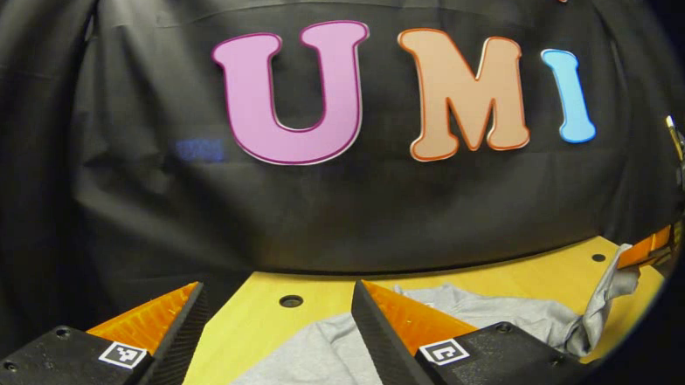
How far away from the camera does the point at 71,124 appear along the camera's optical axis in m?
0.393

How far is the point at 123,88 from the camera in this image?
0.439 m

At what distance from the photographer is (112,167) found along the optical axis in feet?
1.537

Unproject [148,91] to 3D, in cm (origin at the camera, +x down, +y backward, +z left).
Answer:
(-24.8, -46.4, 41.5)

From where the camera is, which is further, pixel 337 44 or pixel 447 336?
pixel 337 44

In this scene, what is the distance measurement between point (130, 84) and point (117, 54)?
0.101 m

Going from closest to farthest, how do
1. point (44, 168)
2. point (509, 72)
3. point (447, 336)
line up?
point (447, 336), point (44, 168), point (509, 72)

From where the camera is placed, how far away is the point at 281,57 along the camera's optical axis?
486 mm

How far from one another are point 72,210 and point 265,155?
49.8 cm

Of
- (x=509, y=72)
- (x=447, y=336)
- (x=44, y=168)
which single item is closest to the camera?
(x=447, y=336)

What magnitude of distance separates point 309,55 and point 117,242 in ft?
2.130

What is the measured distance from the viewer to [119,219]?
488mm

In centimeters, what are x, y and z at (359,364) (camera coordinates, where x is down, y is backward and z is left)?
(29.1, -34.4, -4.3)

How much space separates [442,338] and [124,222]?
26.31 inches

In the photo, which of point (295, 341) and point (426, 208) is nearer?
point (295, 341)

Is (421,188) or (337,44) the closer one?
(337,44)

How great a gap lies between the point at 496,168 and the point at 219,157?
614mm

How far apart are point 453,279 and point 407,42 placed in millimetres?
599

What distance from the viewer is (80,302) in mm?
405

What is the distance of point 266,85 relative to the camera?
1.638ft

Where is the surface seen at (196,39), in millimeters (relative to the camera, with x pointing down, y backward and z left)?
(-380, -463, 306)

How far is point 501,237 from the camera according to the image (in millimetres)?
598

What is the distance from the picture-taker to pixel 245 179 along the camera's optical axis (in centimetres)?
56.2
